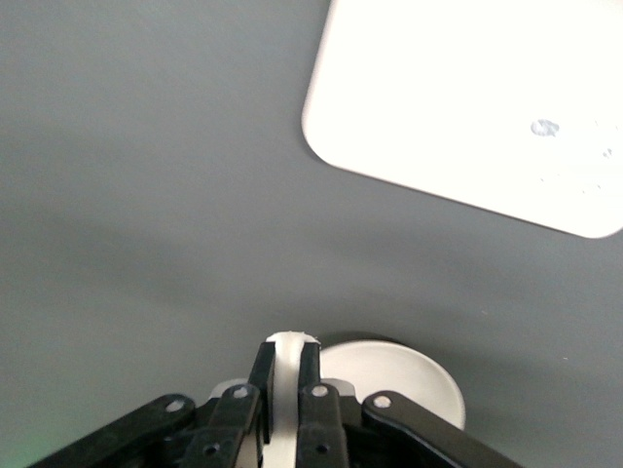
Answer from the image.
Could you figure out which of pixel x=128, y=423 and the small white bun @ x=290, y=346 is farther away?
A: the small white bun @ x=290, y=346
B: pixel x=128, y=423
A

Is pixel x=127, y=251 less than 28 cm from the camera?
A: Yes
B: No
B

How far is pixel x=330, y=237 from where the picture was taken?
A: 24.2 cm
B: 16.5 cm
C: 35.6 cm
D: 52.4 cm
C

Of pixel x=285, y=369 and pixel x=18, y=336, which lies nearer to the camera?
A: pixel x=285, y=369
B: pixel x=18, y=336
A

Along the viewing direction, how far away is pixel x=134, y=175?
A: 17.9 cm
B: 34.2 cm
B

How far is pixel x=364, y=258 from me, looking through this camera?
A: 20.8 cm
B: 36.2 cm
B

